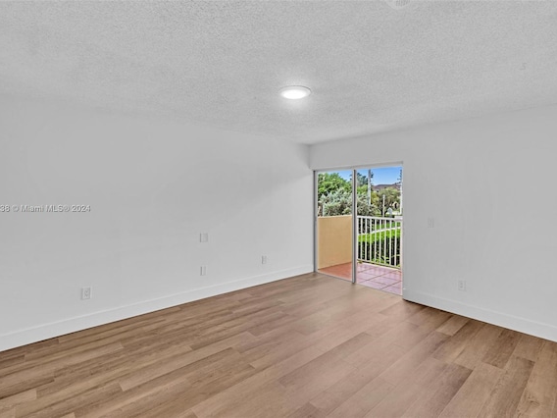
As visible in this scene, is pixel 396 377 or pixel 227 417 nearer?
pixel 227 417

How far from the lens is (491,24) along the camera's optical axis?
168 centimetres

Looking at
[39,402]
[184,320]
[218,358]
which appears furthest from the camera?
[184,320]

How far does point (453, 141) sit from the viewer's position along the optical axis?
12.2ft

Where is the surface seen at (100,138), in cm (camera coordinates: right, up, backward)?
(-200, 79, -337)

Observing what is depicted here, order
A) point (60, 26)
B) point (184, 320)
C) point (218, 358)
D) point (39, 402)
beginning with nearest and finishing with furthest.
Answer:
1. point (60, 26)
2. point (39, 402)
3. point (218, 358)
4. point (184, 320)

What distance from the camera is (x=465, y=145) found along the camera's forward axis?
3610mm

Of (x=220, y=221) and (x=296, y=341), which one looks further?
(x=220, y=221)

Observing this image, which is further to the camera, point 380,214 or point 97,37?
point 380,214

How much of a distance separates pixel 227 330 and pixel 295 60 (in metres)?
2.68

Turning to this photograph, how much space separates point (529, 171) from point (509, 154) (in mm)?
259

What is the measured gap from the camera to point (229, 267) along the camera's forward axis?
451 centimetres

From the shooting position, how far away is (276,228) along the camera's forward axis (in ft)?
16.8

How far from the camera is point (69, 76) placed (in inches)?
95.4

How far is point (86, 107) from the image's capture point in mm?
3210

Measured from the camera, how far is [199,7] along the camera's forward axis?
5.06 feet

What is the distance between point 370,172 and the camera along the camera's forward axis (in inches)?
190

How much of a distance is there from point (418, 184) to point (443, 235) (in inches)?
28.9

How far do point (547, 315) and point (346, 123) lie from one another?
2.98 meters

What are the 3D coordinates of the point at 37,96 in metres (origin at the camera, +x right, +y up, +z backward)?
(-2.33, 1.09, -2.90)

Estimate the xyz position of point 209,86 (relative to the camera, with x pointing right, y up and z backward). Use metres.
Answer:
(-0.61, 1.07, -2.64)

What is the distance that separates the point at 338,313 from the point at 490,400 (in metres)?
1.74

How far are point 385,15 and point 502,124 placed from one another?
2586mm
